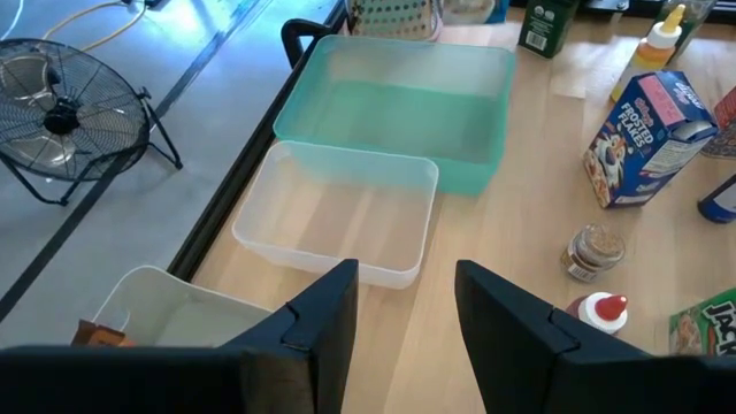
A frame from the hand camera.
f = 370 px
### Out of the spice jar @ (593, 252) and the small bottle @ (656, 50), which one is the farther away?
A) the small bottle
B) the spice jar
A

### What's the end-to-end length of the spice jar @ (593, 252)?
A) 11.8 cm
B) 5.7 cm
B

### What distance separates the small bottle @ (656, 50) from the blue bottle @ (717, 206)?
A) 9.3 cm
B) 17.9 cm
B

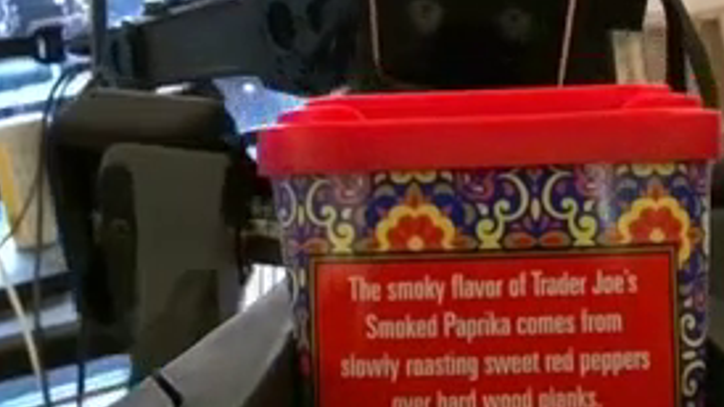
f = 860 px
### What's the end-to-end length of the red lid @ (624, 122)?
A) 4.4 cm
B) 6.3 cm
A

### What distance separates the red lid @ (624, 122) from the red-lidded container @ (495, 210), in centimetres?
1.5 cm.

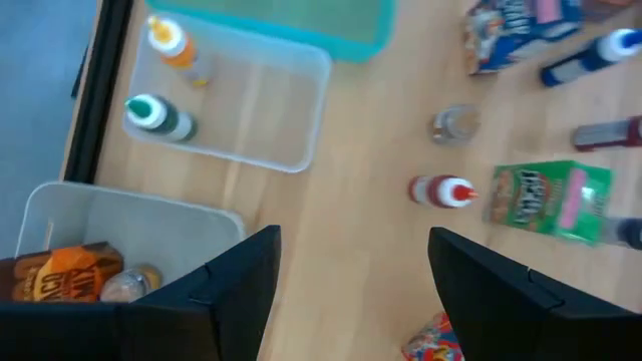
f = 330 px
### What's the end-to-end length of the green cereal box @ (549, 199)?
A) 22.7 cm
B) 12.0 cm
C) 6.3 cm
B

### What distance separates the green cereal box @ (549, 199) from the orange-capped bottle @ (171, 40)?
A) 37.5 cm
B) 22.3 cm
A

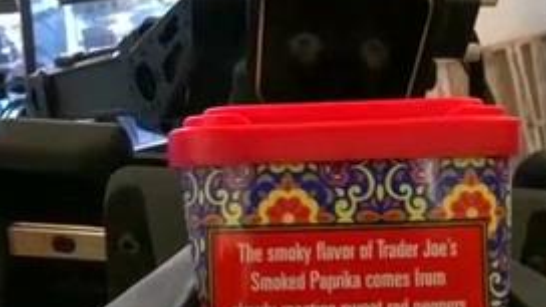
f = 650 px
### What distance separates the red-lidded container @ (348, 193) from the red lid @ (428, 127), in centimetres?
1.3 cm.

